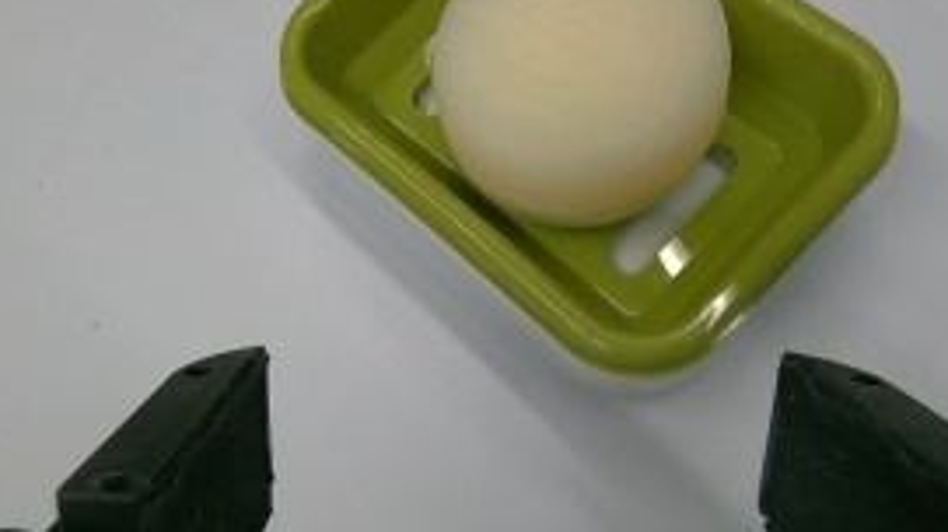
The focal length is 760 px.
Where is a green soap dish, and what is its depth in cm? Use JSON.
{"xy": [816, 110], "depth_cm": 17.7}
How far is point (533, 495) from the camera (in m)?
0.182
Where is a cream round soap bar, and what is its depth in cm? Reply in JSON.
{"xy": [582, 61], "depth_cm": 16.1}
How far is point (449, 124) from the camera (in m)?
0.173
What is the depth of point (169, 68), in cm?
23.3
